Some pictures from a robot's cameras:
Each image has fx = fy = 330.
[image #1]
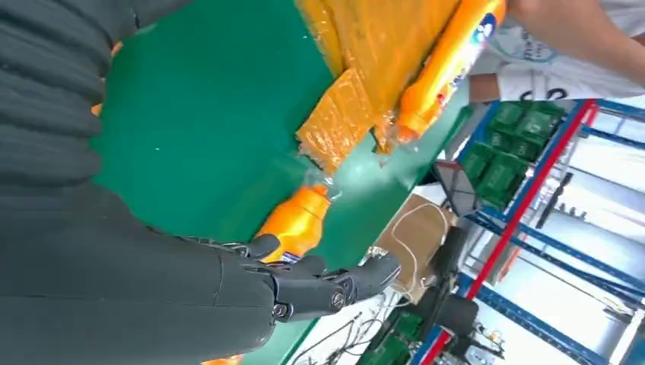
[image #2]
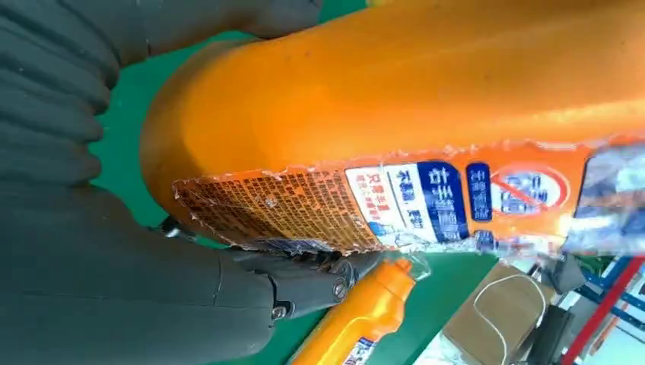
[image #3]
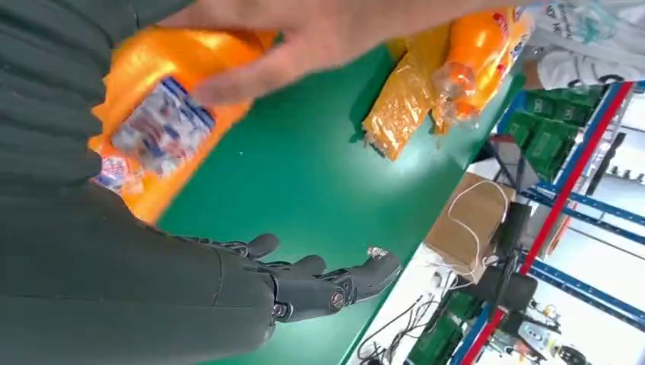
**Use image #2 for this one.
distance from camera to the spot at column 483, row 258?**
That's 0.675 m.

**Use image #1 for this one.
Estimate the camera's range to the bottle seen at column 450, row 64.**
0.522 m.

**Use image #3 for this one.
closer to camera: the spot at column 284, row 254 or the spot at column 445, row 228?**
The spot at column 284, row 254 is closer.

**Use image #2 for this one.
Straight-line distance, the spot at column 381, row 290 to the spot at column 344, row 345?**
I get 0.077 m.

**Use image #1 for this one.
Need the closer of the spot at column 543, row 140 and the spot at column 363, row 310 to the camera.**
Going with the spot at column 363, row 310.

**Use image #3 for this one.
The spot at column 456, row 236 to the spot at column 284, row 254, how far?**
About 0.508 m, straight-line.

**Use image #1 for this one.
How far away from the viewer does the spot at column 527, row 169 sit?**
Looks like 2.477 m.

